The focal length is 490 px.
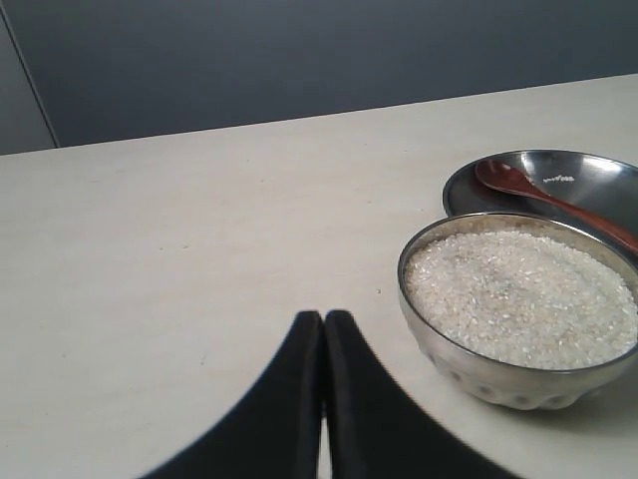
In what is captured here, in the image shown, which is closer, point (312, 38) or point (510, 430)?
point (510, 430)

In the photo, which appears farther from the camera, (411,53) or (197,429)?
(411,53)

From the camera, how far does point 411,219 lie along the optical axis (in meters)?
0.461

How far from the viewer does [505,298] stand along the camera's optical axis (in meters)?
0.284

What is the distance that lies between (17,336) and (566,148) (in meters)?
0.564

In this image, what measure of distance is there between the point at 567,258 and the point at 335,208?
223 mm

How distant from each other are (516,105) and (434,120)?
0.121 m

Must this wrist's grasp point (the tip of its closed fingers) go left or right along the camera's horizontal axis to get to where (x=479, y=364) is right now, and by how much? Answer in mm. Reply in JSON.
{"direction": "right", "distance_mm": 79}

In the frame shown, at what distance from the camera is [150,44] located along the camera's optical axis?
820mm

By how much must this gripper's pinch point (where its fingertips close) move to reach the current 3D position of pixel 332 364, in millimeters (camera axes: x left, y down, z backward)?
(-1, -5, 29)

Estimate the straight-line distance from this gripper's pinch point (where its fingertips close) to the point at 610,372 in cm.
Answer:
18.7

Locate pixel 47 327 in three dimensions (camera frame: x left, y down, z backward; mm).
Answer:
(204, 84, -374)

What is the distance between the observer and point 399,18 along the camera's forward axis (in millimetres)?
836

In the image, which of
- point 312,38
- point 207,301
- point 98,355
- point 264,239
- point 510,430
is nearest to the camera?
point 510,430

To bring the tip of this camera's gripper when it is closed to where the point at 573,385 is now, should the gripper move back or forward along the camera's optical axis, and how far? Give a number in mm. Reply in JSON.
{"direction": "forward", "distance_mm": 119}

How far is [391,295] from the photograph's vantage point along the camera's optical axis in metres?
0.376

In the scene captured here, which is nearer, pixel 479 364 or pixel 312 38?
pixel 479 364

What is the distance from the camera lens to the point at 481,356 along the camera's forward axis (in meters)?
0.242

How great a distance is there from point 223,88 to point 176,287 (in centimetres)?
54.7

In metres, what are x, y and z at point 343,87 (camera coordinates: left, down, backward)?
(-0.047, -0.233, -0.885)

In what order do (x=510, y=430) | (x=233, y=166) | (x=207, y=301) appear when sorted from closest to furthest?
(x=510, y=430) → (x=207, y=301) → (x=233, y=166)

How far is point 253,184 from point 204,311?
197mm

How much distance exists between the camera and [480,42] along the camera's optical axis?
0.874 m

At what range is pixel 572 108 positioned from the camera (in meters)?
0.651

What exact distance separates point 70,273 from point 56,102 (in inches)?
22.04

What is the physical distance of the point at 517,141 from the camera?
0.583 meters

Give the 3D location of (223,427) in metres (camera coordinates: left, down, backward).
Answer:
(0.013, 0.030, -0.070)
